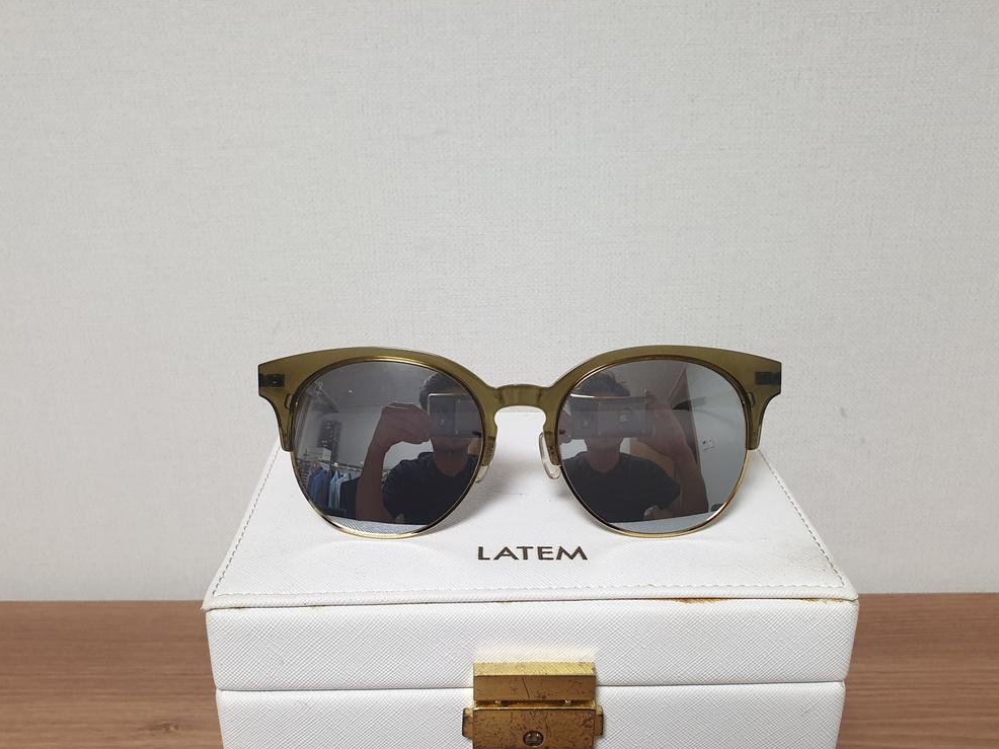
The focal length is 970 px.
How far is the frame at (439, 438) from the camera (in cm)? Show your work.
Edge pixels: (257, 393), (779, 393)
Real size ≈ 18.3 cm
Size in the image = 779 - 257 = 522 px
Distance = focal length × real size / size in the image = 970 × 18.3 / 522 = 34.0 cm
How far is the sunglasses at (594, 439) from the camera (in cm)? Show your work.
Edge pixels: (258, 395), (778, 395)
Real size ≈ 18.2 cm
Size in the image = 778 - 258 = 520 px
Distance = focal length × real size / size in the image = 970 × 18.2 / 520 = 34.0 cm
